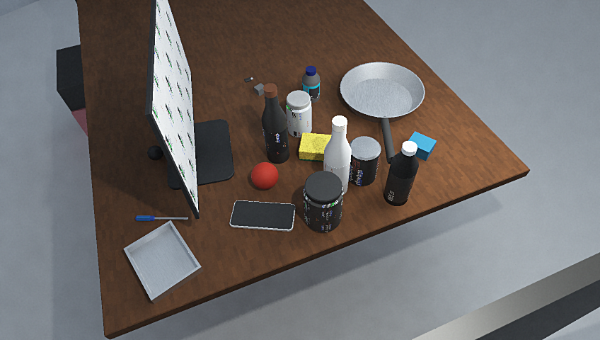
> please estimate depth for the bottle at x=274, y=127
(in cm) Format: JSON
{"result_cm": 90.3}
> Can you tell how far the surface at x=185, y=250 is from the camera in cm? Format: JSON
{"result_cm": 86.7}
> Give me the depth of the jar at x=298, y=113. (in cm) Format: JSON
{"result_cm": 98.7}
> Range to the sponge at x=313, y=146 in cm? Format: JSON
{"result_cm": 99.4}
